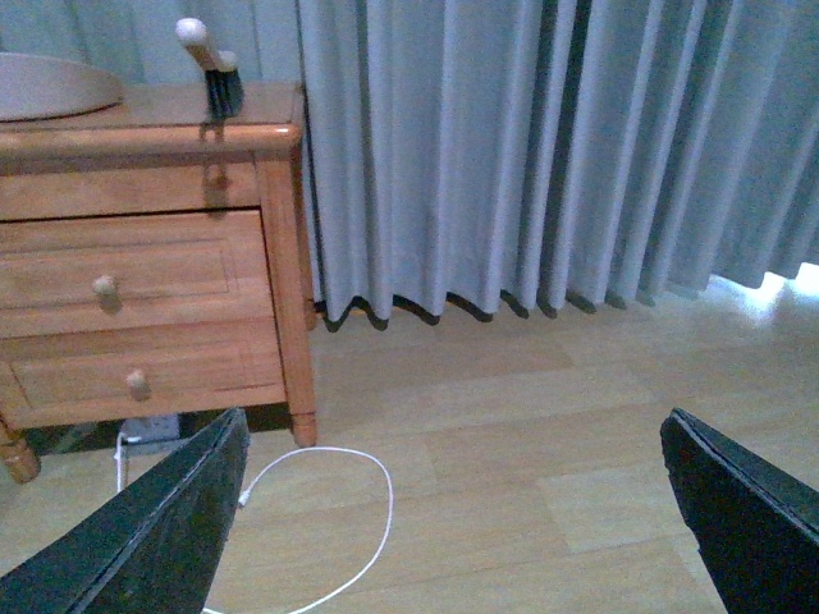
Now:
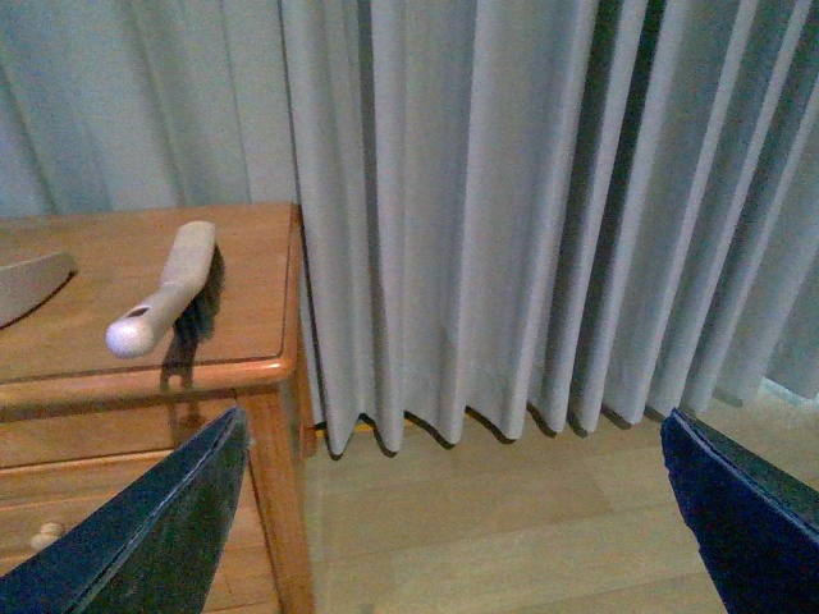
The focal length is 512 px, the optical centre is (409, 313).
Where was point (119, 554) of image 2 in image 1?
on the gripper
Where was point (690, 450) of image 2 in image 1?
on the gripper
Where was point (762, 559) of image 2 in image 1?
on the gripper
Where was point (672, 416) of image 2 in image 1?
on the gripper
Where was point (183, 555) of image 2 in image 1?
on the gripper
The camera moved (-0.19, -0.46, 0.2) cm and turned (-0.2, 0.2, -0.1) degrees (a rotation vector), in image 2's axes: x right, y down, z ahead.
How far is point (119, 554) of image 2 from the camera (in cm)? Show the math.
Match in image 1: it moves with the camera, so can't triangulate
Depth: about 6.4 cm
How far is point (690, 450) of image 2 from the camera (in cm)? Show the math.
Match in image 1: it moves with the camera, so can't triangulate
Depth: about 9.2 cm
